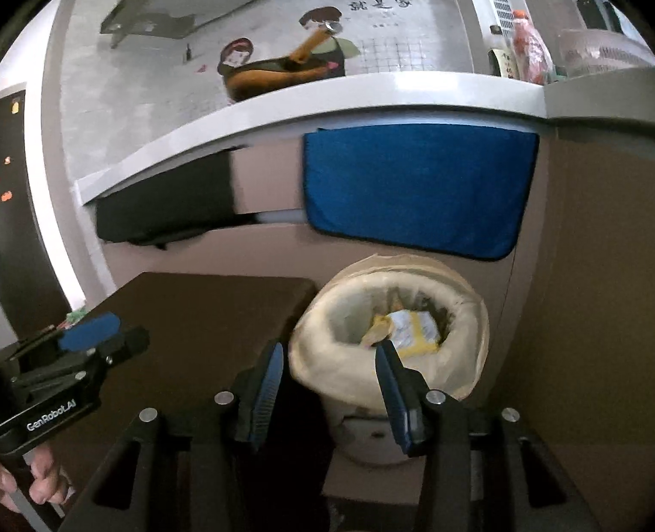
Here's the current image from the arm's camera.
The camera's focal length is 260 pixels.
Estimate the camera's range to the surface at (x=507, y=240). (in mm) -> 353 millimetres
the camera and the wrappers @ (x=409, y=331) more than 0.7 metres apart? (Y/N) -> N
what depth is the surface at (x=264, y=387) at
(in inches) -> 3.4 inches
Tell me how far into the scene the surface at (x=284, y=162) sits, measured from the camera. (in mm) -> 423 millimetres
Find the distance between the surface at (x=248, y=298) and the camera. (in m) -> 0.475 metres
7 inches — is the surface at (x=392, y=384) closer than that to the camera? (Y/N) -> Y
